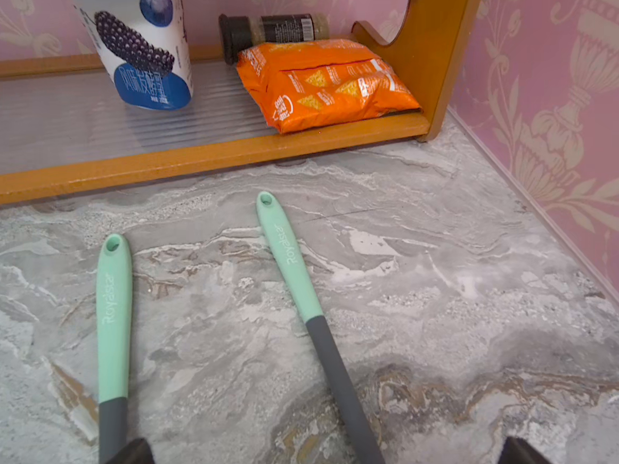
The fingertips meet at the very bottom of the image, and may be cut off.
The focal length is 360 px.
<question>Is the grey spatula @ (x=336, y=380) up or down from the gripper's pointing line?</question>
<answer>Down.</answer>
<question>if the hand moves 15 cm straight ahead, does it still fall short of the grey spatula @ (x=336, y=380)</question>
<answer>No.</answer>
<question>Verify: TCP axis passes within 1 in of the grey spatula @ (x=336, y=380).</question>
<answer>No.</answer>
